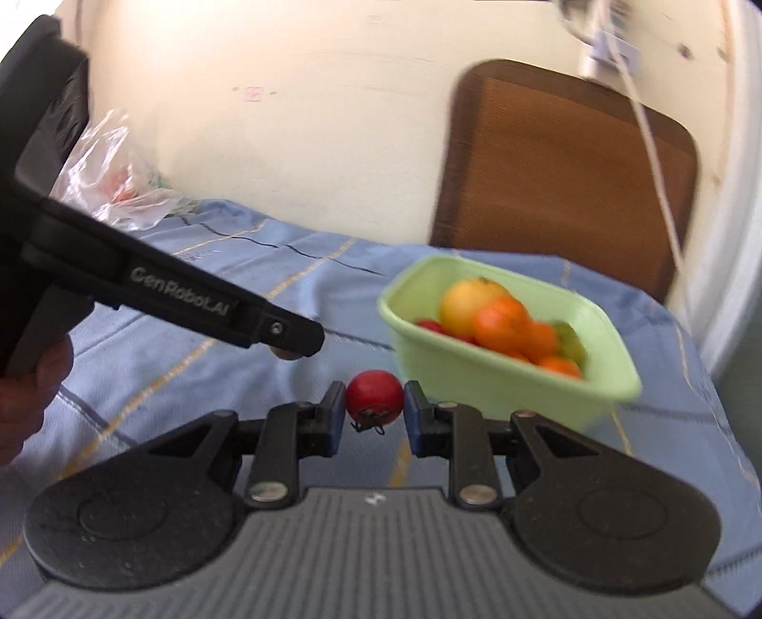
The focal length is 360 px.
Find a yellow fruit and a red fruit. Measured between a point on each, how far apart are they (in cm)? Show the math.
Yellow fruit: pixel (466, 297), depth ≈ 23.5 cm
Red fruit: pixel (374, 392), depth ≈ 13.3 cm
Difference across the image ≈ 7.4 cm
Depth difference = 23.5 - 13.3 = 10.2 cm
Total distance = √(difference across the image² + depth difference²) = √(7.4² + 10.2²) = 12.6 cm
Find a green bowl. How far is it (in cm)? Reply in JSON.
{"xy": [456, 370], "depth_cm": 18.5}
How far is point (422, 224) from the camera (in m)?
0.47
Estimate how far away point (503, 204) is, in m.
0.42
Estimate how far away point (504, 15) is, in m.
0.32
